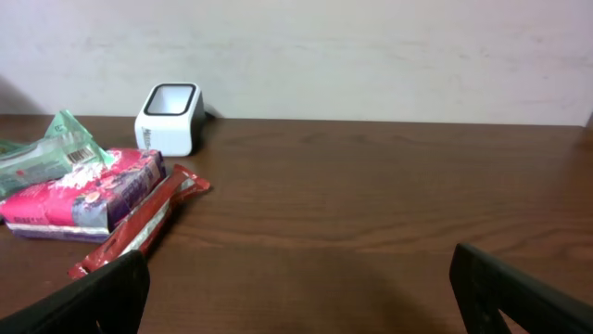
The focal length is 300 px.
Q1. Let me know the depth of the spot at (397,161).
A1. 46.5 cm

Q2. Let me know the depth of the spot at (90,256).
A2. 27.0 cm

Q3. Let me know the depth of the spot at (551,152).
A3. 49.3 cm

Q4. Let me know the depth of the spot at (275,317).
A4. 24.9 cm

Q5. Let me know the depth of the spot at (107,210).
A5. 29.4 cm

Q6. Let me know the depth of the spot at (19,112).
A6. 62.7 cm

